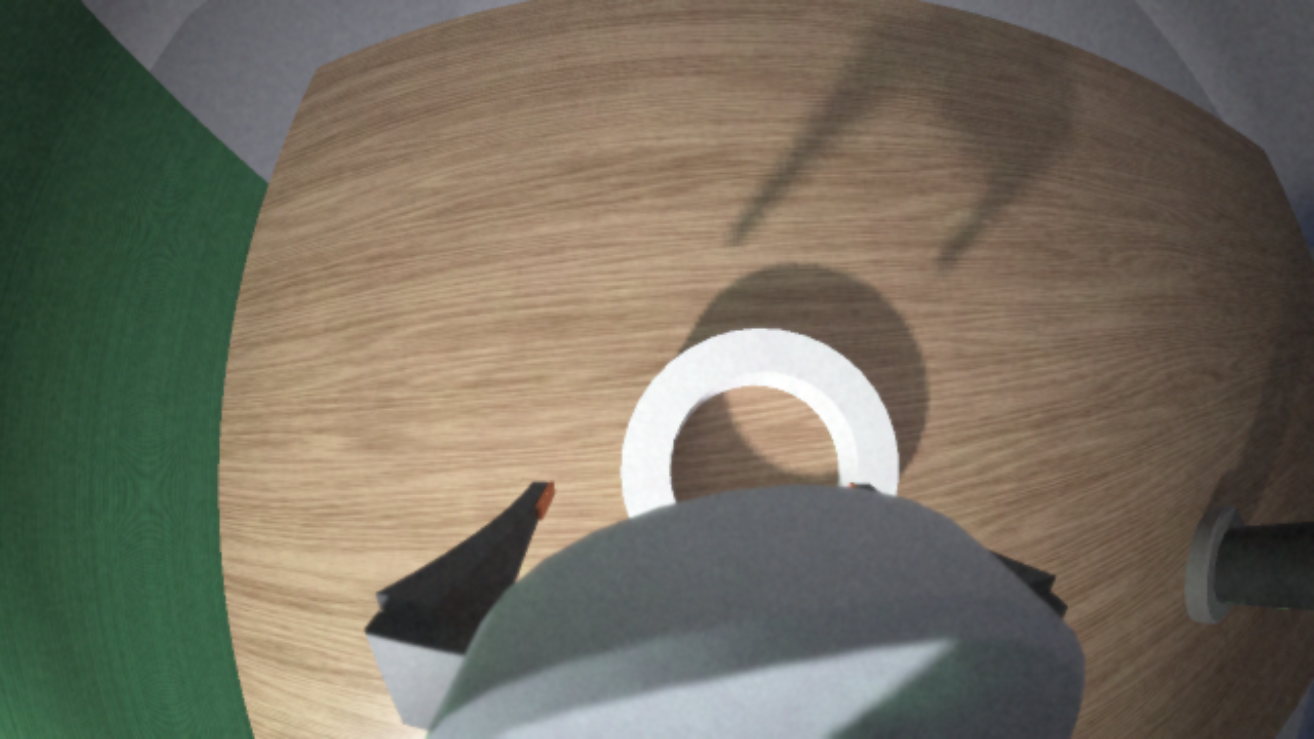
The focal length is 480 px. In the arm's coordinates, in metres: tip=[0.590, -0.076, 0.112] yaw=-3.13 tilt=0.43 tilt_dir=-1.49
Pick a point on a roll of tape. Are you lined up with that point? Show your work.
Roll of tape: at (758, 366)
Going straight down, the gripper lands at: (696, 491)
Gap right in the picture ≈ 0.024 m
Gap up in the picture ≈ 0.050 m
Picture right, in the arm's axes = (cos(yaw), sin(yaw)) = (cos(-3.13), sin(-3.13)) = (-1.000, -0.012)
Picture up, in the arm's axes = (-sin(yaw), cos(yaw)) = (0.012, -1.000)
Move = gap right * picture right + gap up * picture up = 0.024 * (-1.000, -0.012) + 0.050 * (0.012, -1.000) = (-0.023, -0.050) m
Goal = tip + move = (0.590, -0.076) + (-0.023, -0.050) = (0.567, -0.126) m
Length of the move = sqrt((-0.023)^2 + (-0.050)^2) = 0.055 m
Lined up (within 0.02 m)? 0.055 >= 0.02, so no
